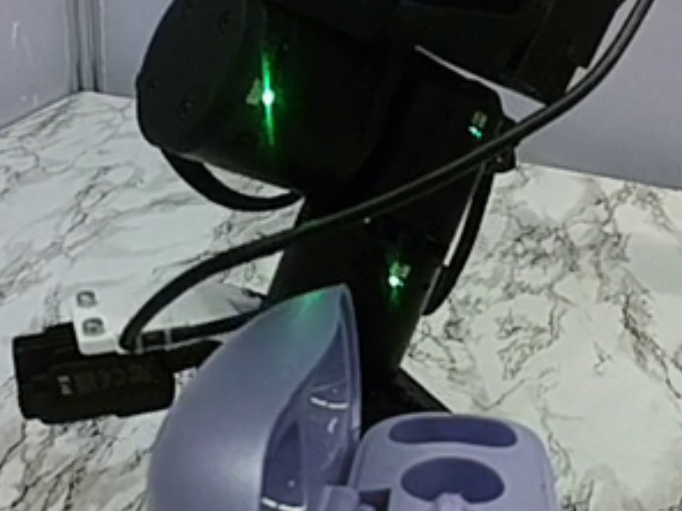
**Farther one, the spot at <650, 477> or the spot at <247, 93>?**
the spot at <650, 477>

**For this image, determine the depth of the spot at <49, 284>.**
approx. 53.0 cm

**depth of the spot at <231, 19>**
approx. 20.5 cm

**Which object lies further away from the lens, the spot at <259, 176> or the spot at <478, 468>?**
the spot at <259, 176>

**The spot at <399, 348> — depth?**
approx. 27.4 cm

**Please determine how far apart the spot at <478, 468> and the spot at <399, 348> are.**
approx. 17.2 cm

